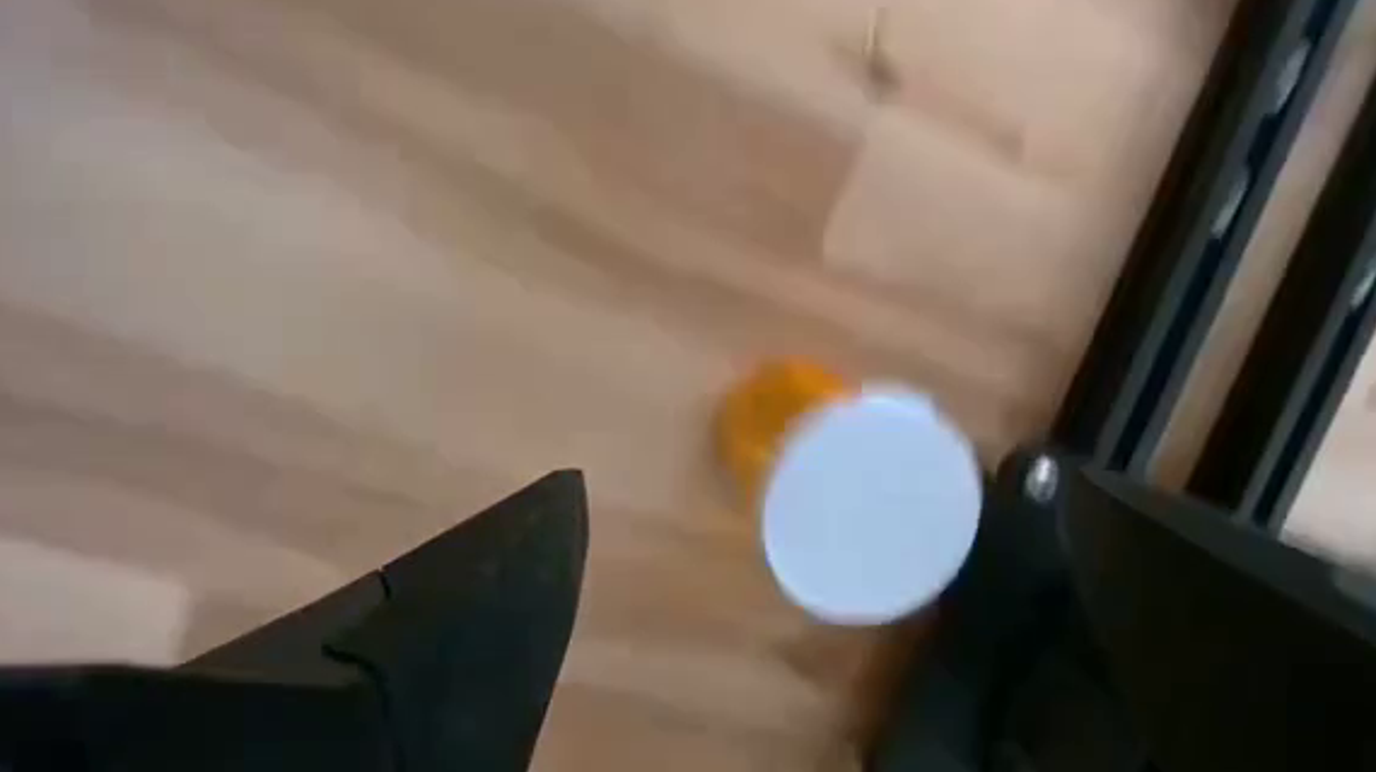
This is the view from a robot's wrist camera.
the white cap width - 4.8 cm
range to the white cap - 16.0 cm
